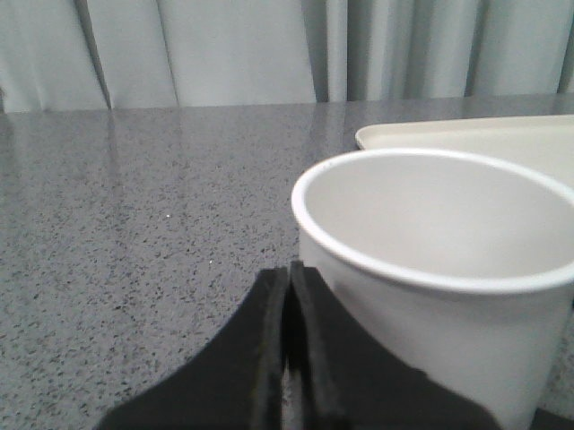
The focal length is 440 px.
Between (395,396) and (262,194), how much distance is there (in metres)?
0.287

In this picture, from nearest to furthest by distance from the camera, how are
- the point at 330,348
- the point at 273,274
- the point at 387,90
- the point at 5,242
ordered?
the point at 330,348, the point at 273,274, the point at 5,242, the point at 387,90

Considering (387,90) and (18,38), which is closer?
(18,38)

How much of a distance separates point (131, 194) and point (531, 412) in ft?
0.979

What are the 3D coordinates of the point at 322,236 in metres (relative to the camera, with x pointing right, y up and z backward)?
(0.010, -0.012, -0.124)

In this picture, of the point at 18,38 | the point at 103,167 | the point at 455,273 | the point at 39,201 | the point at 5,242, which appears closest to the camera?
the point at 455,273

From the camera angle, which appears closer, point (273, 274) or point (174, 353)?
point (273, 274)

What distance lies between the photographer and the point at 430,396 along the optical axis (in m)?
0.063

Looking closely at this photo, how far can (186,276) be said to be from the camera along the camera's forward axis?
0.825ft

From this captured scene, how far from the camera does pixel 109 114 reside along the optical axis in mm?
563

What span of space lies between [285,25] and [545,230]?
0.480 meters

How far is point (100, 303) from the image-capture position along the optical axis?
0.232 metres

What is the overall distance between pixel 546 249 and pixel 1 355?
22.8 centimetres

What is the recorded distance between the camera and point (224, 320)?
0.717 ft

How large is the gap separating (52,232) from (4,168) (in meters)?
0.152

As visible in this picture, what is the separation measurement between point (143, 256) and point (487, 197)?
0.644 feet

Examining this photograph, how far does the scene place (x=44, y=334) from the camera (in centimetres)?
21.2

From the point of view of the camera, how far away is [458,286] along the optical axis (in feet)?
0.341

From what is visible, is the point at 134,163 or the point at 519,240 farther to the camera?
the point at 134,163

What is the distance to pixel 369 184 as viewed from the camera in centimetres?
18.2

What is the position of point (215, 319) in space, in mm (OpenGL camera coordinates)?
(-36, -62, -219)

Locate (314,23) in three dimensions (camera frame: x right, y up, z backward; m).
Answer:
(0.035, 0.223, -0.574)

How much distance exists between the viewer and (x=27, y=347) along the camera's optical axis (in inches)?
8.06
